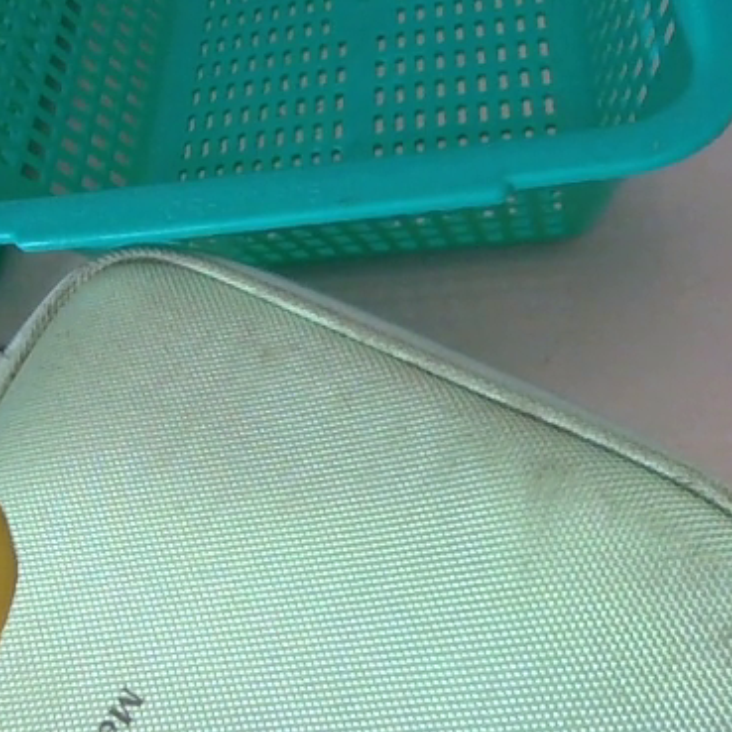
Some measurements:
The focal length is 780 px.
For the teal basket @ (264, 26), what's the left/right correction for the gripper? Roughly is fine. left 6 cm
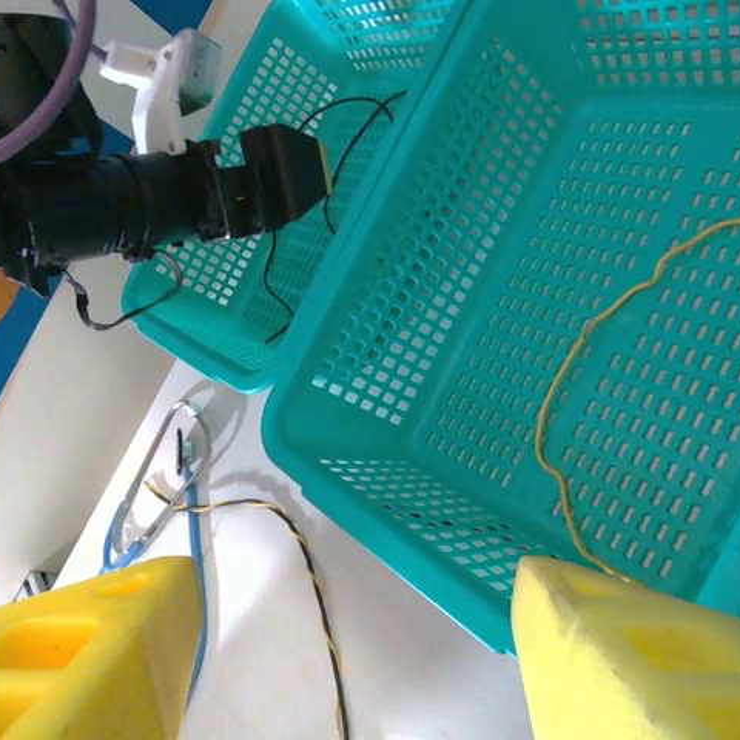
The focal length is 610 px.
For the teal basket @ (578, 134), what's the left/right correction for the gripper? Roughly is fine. right 15 cm
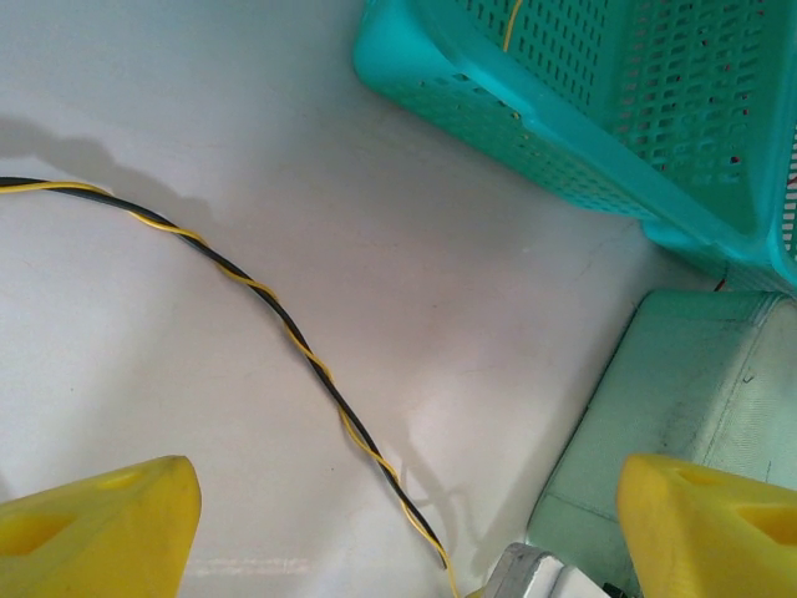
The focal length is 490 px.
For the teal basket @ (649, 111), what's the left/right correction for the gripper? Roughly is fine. right 17 cm
